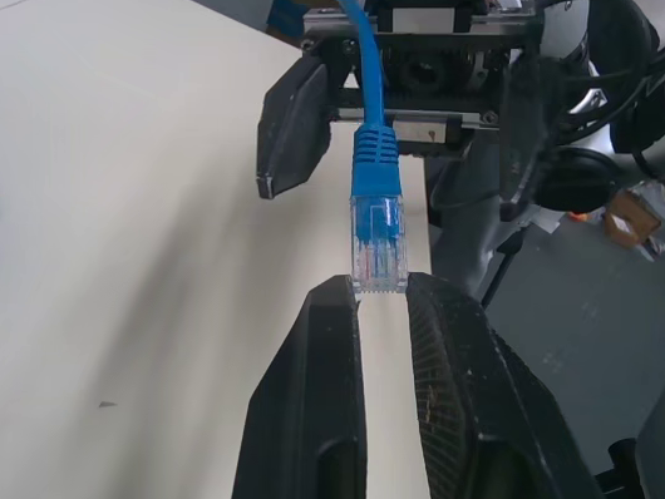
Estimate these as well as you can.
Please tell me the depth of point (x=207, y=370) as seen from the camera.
That's 23.5 cm.

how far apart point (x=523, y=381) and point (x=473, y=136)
Straight line: 13.9 cm.

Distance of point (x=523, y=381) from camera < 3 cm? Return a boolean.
False

